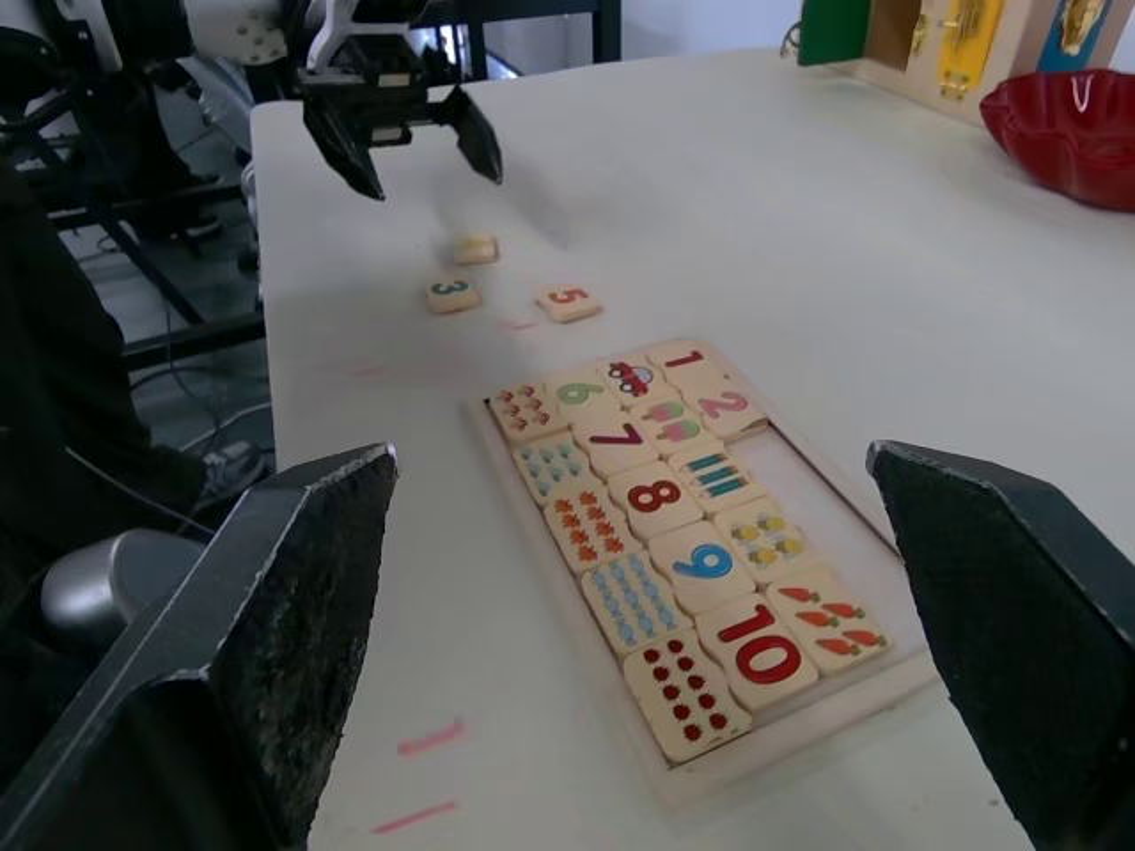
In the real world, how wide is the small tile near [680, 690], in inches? 1.1
